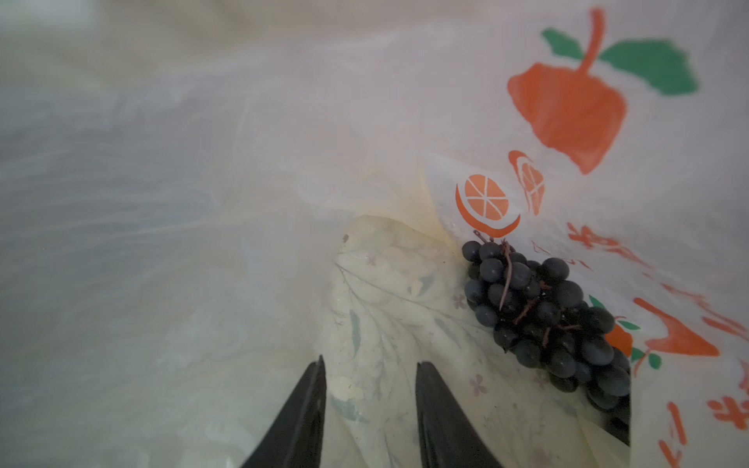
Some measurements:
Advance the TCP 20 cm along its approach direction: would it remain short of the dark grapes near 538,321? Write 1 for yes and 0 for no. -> 0
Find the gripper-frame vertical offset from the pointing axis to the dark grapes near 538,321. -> down by 5.6 cm
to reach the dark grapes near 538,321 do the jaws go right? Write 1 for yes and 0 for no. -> 1
